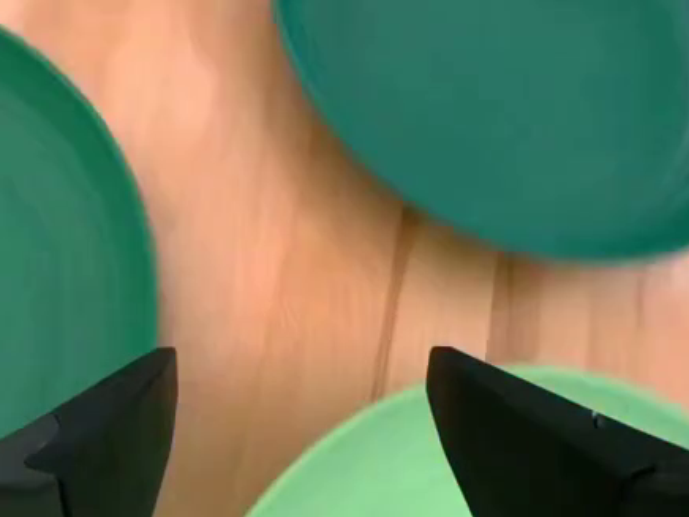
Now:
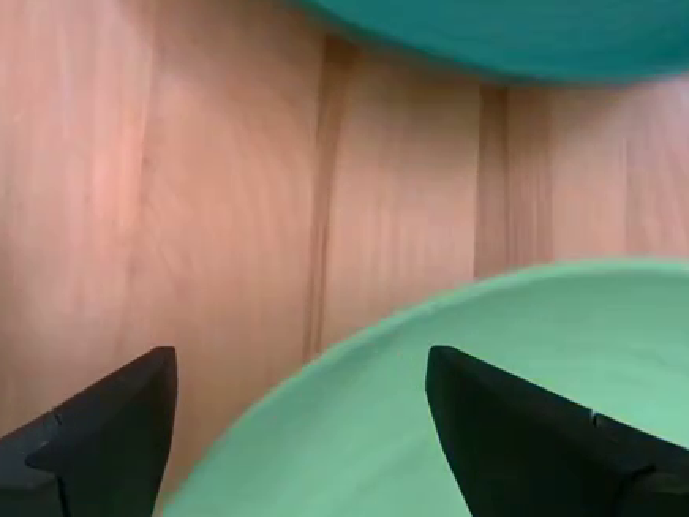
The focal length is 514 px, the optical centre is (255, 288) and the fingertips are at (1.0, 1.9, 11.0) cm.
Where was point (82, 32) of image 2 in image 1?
[253, 179]
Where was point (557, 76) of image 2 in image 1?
[537, 251]
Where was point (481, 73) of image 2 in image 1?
[490, 244]
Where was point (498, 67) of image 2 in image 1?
[499, 240]
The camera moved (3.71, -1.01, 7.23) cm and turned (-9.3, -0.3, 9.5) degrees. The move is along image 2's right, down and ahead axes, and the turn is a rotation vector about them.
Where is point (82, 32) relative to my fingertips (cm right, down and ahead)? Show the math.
Same point in image 1: (253, 179)
Lens distortion: small
With the camera's turn undone = (253, 179) rotated by (9.3, 0.3, -9.5) degrees = (230, 90)
Disparity in x = 230 - 82 = 148 px
Pixels from centre = 230 - 255 = -25 px
Depth = (focal length * move right - pixels from centre * move ahead) / disparity = (514 * 3.71 - (-25) * 7.23) / 148 = (1906.94 - (-180.75)) / 148 = 2087.69 / 148 = 14.1 cm
Right of the camera = (x - centre x) * depth / focal length = (82 - 255) * 14.1 / 514 = -4.7 cm
Down from the camera = (y - centre y) * depth / focal length = (32 - 288) * 14.1 / 514 = -7.0 cm
From the fingertips = (right, down, depth) - fingertips = (-4.7, -7.0, 14.1) - (1.0, 1.9, 11.0) = (-5.7, -8.9, 3.1) cm
Would closing now pinch that exact spot? no
